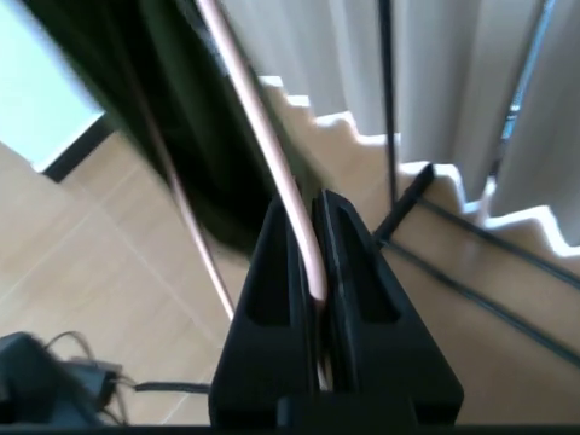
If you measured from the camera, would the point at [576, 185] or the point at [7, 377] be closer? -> point at [7, 377]
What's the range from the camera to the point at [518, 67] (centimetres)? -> 70.2
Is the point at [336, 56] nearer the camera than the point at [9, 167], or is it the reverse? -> point at [336, 56]
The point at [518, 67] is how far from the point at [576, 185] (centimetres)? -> 34.0
